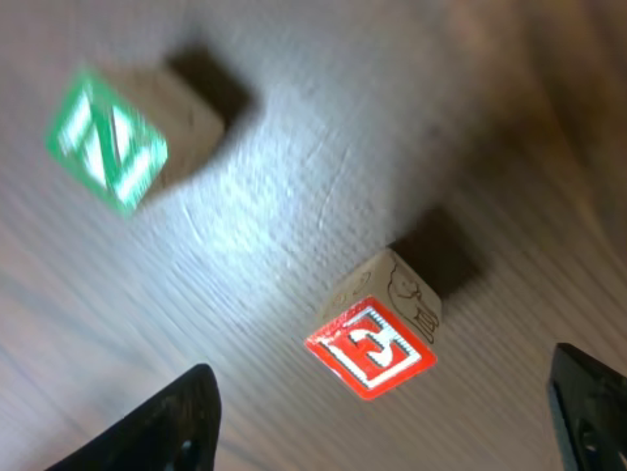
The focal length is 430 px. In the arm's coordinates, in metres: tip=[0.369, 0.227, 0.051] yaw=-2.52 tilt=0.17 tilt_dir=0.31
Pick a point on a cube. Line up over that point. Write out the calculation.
Cube: at (135, 128)
Going straight down, the gripper lands at: (386, 323)
Error right in the picture ≈ -0.068 m
Error up in the picture ≈ 0.051 m
Picture right, in the arm's axes = (cos(yaw), sin(yaw)) = (cos(-2.52), sin(-2.52)) = (-0.813, -0.582)
Picture up, in the arm's axes = (-sin(yaw), cos(yaw)) = (0.582, -0.813)
Move = error right * picture right + error up * picture up = -0.068 * (-0.813, -0.582) + 0.051 * (0.582, -0.813) = (0.085, -0.002) m
Target = tip + move = (0.369, 0.227) + (0.085, -0.002) = (0.454, 0.225) m
Distance to move = sqrt(0.085^2 + (-0.002)^2) = 0.085 m
Lined up before moving (within 0.02 m)? 0.085 >= 0.02, so no
